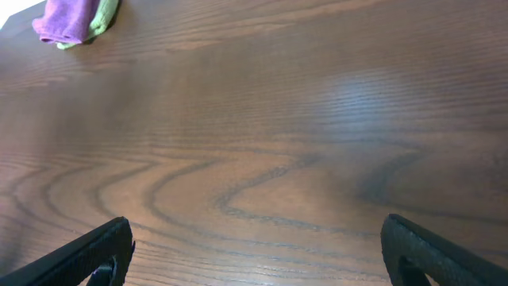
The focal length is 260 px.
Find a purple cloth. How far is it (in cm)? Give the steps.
Location: (60, 27)
Edges: (32, 21), (90, 21)
Apparent size = 90 - 32 = 58 px
True size ≈ 11.6 cm
Depth = focal length * true size / apparent size = 260 * 11.6 / 58 = 52.0 cm
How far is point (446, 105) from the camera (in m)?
0.214
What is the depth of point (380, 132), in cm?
22.6
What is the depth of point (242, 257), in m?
0.229
